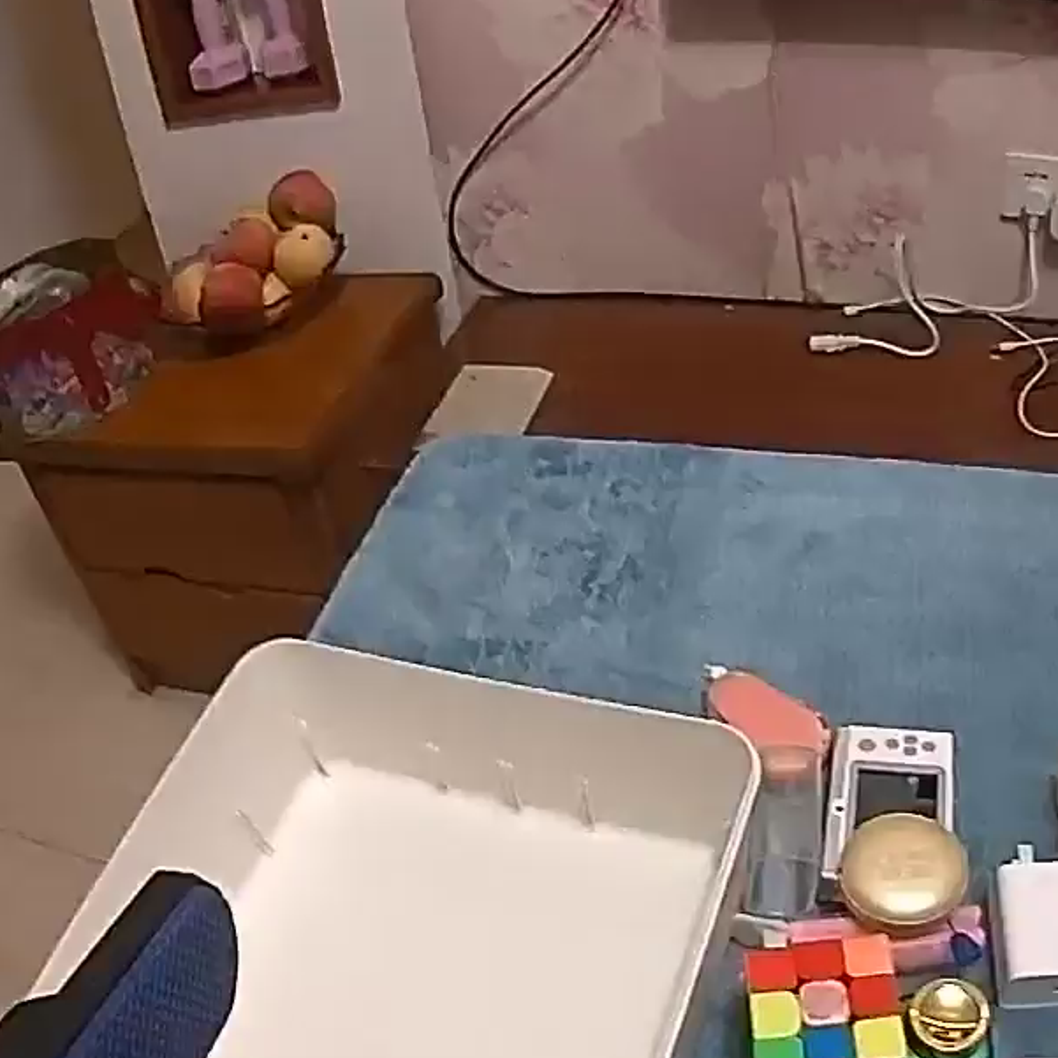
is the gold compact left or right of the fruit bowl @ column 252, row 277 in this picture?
Right

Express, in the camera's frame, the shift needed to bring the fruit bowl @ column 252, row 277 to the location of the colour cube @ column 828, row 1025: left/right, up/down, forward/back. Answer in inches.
21.4 inches right, 19.4 inches down, 31.3 inches back

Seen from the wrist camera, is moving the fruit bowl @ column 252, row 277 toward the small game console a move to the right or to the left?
Right

